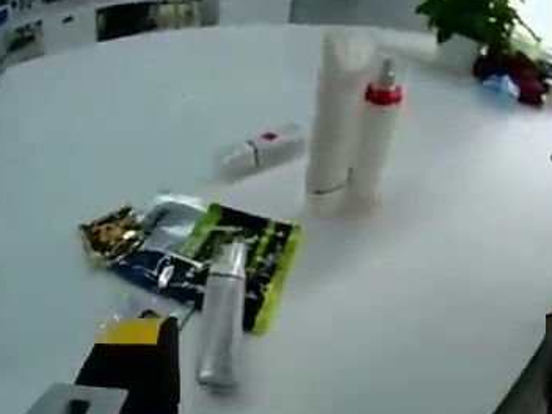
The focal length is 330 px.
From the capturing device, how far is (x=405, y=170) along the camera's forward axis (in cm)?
41.1

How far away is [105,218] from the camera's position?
0.308m

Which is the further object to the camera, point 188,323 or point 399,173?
point 399,173

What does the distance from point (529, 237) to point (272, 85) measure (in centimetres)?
50.4

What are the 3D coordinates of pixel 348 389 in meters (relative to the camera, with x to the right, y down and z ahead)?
(0.043, 0.128, 0.202)

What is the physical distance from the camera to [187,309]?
24.3cm

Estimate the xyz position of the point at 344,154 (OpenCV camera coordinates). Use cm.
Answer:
(6.2, -4.8, 29.7)

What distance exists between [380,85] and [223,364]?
256mm

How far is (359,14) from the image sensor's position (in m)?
2.600

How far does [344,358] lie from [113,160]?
0.346 meters

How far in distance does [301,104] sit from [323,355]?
1.400 feet

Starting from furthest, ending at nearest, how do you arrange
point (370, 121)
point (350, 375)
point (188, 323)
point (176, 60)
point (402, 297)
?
point (176, 60), point (370, 121), point (402, 297), point (188, 323), point (350, 375)

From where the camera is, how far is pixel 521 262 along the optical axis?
0.936ft

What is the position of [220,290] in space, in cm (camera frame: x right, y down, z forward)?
(-4.0, 5.8, 22.6)

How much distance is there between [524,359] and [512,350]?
0.60 inches

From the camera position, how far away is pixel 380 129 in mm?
293

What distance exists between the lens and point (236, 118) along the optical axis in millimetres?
487

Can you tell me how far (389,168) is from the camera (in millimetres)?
411

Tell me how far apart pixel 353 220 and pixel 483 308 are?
15.7 cm

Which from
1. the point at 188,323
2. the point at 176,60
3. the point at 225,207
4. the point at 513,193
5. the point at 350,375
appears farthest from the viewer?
the point at 176,60

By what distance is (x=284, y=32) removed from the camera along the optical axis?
1.012 meters

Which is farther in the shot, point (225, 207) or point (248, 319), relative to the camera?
point (225, 207)

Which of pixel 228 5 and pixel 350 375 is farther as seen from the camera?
pixel 228 5
